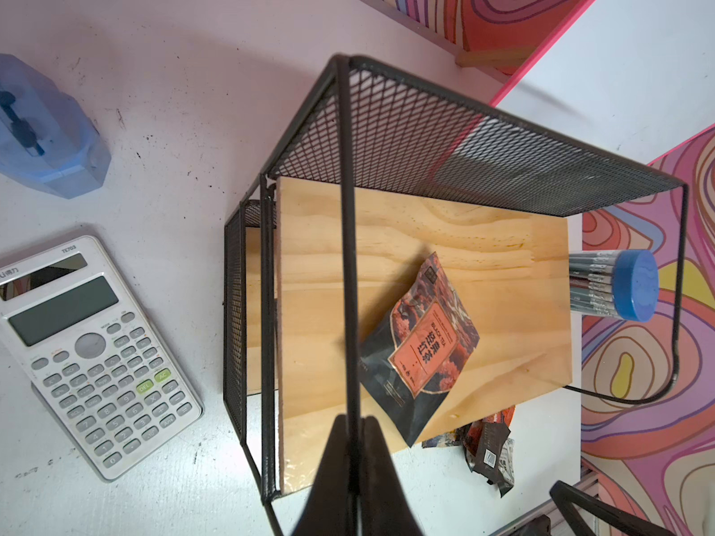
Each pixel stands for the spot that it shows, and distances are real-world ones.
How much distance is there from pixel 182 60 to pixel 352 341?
321 mm

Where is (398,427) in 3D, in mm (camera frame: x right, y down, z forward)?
(24, 87, 176)

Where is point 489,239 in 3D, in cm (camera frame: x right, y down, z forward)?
(10.0, -2.0, 23.0)

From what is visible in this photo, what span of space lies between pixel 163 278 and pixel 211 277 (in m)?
0.039

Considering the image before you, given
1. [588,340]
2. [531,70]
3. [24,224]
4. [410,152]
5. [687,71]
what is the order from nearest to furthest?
[410,152] → [24,224] → [531,70] → [687,71] → [588,340]

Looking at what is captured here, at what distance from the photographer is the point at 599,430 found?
2.363 ft

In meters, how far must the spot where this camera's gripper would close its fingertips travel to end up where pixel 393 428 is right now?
0.092

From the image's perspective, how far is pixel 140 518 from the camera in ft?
0.820

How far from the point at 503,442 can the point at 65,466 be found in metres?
0.530

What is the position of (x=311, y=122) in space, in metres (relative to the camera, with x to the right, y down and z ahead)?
(-0.016, -0.047, 0.102)

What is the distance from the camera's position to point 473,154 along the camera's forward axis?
14.0 centimetres

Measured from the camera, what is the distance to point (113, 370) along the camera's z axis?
23.4cm

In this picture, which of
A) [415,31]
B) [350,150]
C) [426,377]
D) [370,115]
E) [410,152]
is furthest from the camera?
[415,31]

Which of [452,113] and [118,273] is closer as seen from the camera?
[452,113]

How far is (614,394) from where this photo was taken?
0.697 m

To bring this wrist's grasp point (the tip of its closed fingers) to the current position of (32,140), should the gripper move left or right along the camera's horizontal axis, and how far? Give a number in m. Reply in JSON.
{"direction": "left", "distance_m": 0.174}

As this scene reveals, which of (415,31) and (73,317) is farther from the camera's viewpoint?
(415,31)

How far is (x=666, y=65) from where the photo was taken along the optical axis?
0.275 meters

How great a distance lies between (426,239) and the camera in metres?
0.198

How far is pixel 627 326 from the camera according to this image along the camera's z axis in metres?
0.665

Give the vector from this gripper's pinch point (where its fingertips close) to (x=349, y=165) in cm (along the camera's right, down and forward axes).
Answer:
(0.0, -7.4, -2.0)

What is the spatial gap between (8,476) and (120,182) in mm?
219

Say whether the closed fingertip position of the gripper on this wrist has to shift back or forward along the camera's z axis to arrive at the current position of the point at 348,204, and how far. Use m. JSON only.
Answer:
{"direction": "back", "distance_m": 0.020}

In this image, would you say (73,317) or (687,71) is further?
(687,71)

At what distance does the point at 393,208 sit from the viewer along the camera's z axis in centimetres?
18.4

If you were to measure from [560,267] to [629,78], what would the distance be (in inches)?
6.96

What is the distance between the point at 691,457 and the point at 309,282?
2.855 feet
